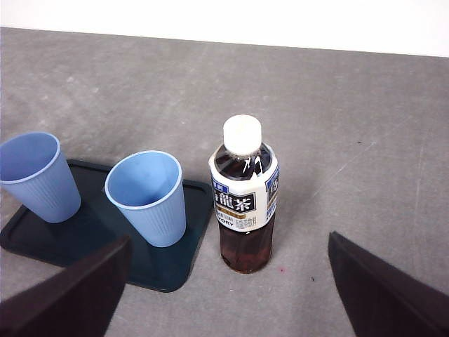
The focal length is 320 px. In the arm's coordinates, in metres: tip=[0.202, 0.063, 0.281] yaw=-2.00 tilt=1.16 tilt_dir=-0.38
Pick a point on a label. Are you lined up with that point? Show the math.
Label: at (245, 203)
Where the gripper would land, going straight down: below the picture
Offset right in the picture ≈ 0.003 m
Offset up in the picture ≈ 0.105 m
Picture right, in the arm's axes = (cos(yaw), sin(yaw)) = (cos(-2.00), sin(-2.00)) = (-0.416, -0.909)
Picture up, in the arm's axes = (-sin(yaw), cos(yaw)) = (0.909, -0.416)
Move = offset right * picture right + offset up * picture up = 0.003 * (-0.416, -0.909) + 0.105 * (0.909, -0.416) = (0.094, -0.046) m
New position = tip + move = (0.202, 0.063) + (0.094, -0.046) = (0.296, 0.017) m
Distance to move = sqrt(0.094^2 + (-0.046)^2) = 0.105 m
Lined up (within 0.02 m)? 0.105 >= 0.02, so no
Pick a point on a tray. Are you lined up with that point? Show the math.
Tray: at (161, 269)
Where the gripper would land, going straight down: below the picture
Offset right in the picture ≈ -0.107 m
Offset up in the picture ≈ 0.117 m
Picture right, in the arm's axes = (cos(yaw), sin(yaw)) = (cos(-2.00), sin(-2.00)) = (-0.416, -0.909)
Picture up, in the arm's axes = (-sin(yaw), cos(yaw)) = (0.909, -0.416)
Move = offset right * picture right + offset up * picture up = -0.107 * (-0.416, -0.909) + 0.117 * (0.909, -0.416) = (0.151, 0.049) m
New position = tip + move = (0.202, 0.063) + (0.151, 0.049) = (0.353, 0.112) m
Distance to move = sqrt(0.151^2 + 0.049^2) = 0.159 m
Lined up (within 0.02 m)? 0.159 >= 0.02, so no
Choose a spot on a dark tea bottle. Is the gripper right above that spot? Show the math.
Dark tea bottle: at (243, 165)
Where the gripper would land, going straight down: below the picture
Offset right in the picture ≈ 0.004 m
Offset up in the picture ≈ 0.117 m
Picture right, in the arm's axes = (cos(yaw), sin(yaw)) = (cos(-2.00), sin(-2.00)) = (-0.416, -0.909)
Picture up, in the arm's axes = (-sin(yaw), cos(yaw)) = (0.909, -0.416)
Move = offset right * picture right + offset up * picture up = 0.004 * (-0.416, -0.909) + 0.117 * (0.909, -0.416) = (0.105, -0.052) m
New position = tip + move = (0.202, 0.063) + (0.105, -0.052) = (0.307, 0.011) m
Distance to move = sqrt(0.105^2 + (-0.052)^2) = 0.117 m
Lined up (within 0.02 m)? 0.117 >= 0.02, so no
